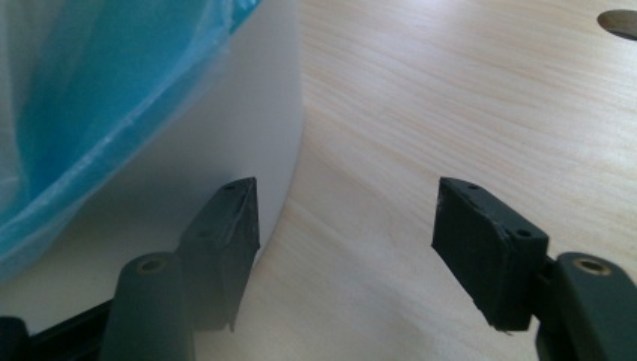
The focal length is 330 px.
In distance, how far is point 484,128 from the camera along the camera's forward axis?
19.6 centimetres

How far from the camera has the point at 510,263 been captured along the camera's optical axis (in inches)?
2.71

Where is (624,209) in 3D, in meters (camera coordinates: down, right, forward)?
(0.015, 0.150, 0.159)

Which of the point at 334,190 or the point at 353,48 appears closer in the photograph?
the point at 334,190

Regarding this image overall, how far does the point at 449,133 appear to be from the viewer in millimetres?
195

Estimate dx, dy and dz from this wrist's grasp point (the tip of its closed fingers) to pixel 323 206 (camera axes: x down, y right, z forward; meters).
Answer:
(0.007, -0.006, 0.056)

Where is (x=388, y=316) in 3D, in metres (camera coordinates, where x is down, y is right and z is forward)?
(0.057, 0.029, 0.136)

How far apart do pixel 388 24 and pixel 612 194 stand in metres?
0.195

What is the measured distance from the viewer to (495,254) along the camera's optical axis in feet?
0.240

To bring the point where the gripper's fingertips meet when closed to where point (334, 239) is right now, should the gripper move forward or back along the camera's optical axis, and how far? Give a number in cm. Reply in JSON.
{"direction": "forward", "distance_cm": 4.5}

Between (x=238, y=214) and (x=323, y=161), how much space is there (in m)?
0.109

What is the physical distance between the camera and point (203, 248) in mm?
68

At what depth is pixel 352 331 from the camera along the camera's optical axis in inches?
5.24

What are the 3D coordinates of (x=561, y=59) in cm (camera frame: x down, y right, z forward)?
(-8.7, 17.5, 23.3)

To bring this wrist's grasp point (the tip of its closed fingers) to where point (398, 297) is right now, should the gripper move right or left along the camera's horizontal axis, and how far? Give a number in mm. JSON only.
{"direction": "right", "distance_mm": 26}

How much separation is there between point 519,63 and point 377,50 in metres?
0.101

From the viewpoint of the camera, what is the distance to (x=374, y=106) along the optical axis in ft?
0.693

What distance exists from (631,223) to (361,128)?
0.463 ft

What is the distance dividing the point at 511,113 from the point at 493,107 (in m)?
0.011

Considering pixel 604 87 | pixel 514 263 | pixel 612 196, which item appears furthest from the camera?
pixel 604 87

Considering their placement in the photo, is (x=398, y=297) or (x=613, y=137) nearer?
(x=398, y=297)

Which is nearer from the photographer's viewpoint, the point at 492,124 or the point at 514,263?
the point at 514,263

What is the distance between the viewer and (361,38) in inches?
10.23

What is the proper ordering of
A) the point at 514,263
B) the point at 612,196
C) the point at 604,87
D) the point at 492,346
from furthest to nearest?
the point at 604,87, the point at 612,196, the point at 492,346, the point at 514,263

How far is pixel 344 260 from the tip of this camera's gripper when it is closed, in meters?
0.050

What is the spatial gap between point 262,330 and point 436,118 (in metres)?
0.155

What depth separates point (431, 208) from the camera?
0.165m
